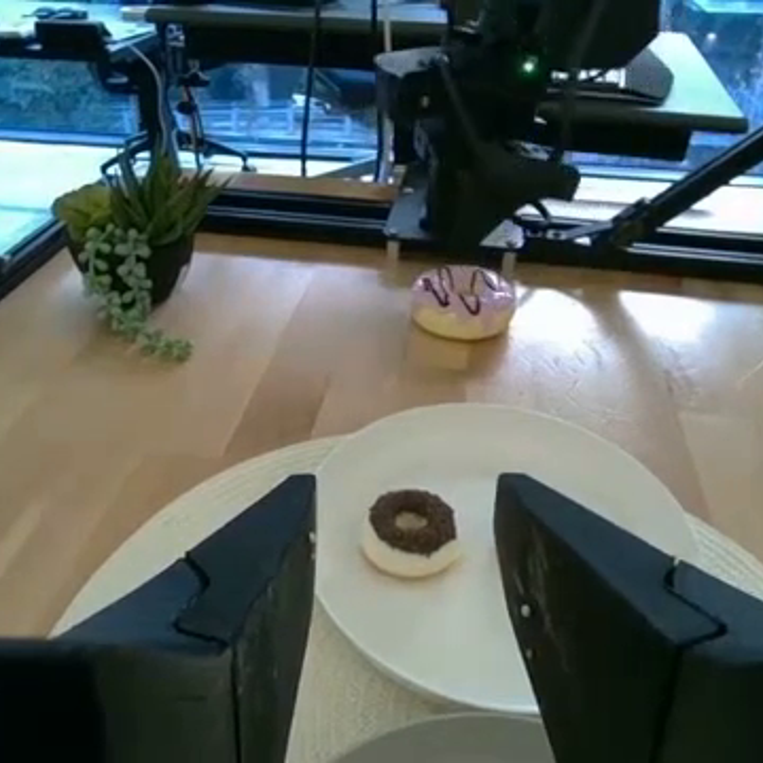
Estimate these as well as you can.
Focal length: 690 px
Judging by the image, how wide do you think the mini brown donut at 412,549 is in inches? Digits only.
1.8
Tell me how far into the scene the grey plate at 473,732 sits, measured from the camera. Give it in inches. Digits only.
10.2
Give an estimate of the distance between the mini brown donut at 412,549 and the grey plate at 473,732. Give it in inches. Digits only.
3.5
